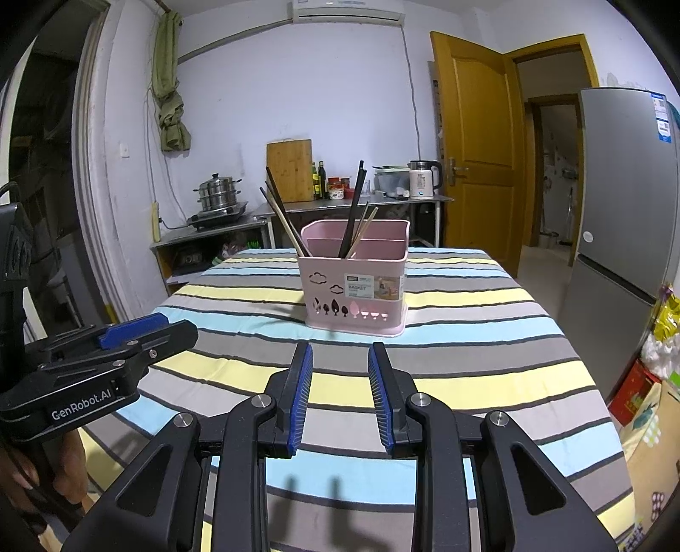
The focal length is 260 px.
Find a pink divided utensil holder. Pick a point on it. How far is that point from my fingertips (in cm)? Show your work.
Where the fingertips would meet: pixel (340, 357), depth: about 12.9 cm
Pink divided utensil holder: pixel (357, 294), depth: about 33.8 cm
Forward = object depth - fingertip depth = 33.8 - 12.9 = 20.9 cm
Right of the fingertips: about 2.3 cm
Down from the fingertips: about -2.5 cm
Total distance = sqrt(forward^2 + right^2 + down^2) = sqrt(20.9^2 + 2.3^2 + (-2.5)^2) = 21.2 cm
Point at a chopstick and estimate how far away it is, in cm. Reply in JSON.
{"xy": [296, 246], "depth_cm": 33.2}
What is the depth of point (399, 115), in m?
1.581
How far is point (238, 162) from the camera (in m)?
1.576
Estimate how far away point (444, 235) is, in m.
1.639
